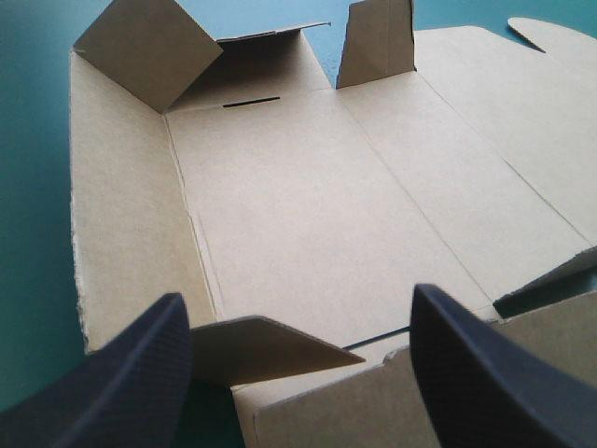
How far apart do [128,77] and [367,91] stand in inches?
9.41

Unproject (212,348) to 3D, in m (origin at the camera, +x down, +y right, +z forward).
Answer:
(0.065, -0.036, 0.203)

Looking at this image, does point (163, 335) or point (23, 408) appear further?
point (163, 335)

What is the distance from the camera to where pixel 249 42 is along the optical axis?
56.6 cm

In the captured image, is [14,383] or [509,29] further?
[509,29]

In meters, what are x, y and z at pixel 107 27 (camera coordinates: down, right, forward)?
(-0.141, -0.151, 0.377)

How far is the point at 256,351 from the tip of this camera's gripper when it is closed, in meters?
0.096

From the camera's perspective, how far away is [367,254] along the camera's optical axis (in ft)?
1.109

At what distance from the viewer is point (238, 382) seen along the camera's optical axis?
0.834 feet

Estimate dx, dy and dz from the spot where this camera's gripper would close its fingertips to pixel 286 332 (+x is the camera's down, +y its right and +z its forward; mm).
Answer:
(22, -5, 68)

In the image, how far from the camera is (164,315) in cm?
10.1

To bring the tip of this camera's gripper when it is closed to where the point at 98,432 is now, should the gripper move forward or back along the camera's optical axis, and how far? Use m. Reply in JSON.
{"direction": "back", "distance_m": 0.052}

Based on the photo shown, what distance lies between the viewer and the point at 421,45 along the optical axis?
569 millimetres

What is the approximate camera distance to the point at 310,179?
0.394 m

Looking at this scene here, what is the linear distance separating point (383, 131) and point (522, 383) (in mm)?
387

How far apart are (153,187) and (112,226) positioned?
8.1 cm

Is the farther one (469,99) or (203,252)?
(469,99)

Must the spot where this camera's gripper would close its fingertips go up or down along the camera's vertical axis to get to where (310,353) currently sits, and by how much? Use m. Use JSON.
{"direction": "down", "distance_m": 0.037}

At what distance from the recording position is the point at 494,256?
339 millimetres

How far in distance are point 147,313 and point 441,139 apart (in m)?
0.383

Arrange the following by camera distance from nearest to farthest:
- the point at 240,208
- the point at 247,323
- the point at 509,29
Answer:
the point at 247,323 → the point at 240,208 → the point at 509,29

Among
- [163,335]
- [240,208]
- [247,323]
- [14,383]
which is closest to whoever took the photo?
[163,335]

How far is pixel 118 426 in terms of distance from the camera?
76 mm

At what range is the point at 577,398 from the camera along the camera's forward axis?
0.223 ft

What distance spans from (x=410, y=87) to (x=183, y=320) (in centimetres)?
44.5

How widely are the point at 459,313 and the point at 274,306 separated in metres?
0.217

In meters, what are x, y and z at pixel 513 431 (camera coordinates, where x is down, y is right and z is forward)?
(0.034, 0.032, 0.068)
